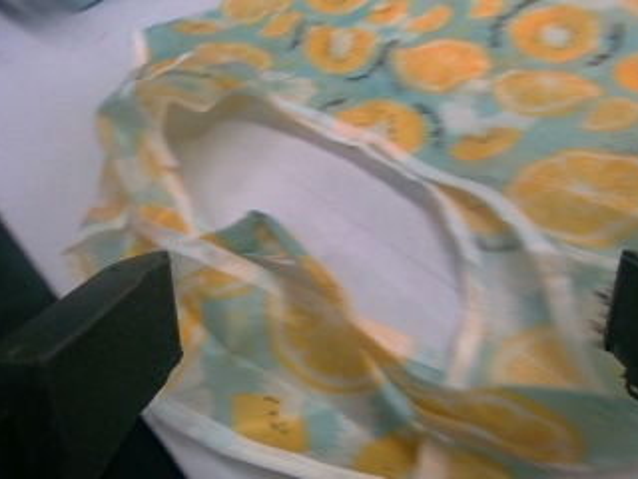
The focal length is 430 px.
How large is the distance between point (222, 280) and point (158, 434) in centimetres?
5.8

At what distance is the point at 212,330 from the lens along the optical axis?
161mm

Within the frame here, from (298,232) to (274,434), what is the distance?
0.08m

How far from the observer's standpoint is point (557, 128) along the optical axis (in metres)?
0.19

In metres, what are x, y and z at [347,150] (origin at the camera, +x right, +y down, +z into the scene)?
(0.014, -0.043, 0.210)

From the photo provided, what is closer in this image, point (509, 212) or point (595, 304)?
point (595, 304)

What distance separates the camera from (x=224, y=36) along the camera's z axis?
296mm

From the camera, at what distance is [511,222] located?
161 mm

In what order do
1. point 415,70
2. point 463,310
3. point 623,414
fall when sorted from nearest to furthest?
point 623,414 → point 463,310 → point 415,70

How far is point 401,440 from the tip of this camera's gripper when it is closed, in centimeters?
6.1

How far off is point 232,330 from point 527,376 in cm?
10.0

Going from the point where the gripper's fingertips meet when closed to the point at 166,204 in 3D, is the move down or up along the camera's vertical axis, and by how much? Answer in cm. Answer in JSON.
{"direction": "up", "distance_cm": 2.0}

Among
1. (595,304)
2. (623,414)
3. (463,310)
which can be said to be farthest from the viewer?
(463,310)

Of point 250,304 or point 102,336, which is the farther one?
point 250,304

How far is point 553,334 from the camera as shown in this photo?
0.13m

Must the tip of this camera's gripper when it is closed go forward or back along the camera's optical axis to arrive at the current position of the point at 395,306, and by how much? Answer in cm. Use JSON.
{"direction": "forward", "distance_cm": 4.8}

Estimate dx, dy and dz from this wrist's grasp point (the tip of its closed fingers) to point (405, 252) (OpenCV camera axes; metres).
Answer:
(0.018, -0.001, 0.061)

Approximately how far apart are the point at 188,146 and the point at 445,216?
0.467 feet

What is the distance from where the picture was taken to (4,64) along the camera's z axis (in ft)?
1.08

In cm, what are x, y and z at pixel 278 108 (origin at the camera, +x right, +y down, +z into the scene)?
(-2.1, -7.0, 23.4)

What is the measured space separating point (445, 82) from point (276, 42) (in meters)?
0.12

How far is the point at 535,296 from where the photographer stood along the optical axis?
0.475 ft

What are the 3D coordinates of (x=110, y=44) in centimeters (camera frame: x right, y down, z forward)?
(-14.8, -13.9, 31.9)

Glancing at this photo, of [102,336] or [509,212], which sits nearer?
[102,336]

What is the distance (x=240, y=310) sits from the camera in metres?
0.16

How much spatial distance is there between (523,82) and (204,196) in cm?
17.1

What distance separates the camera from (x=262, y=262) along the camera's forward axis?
0.16 meters
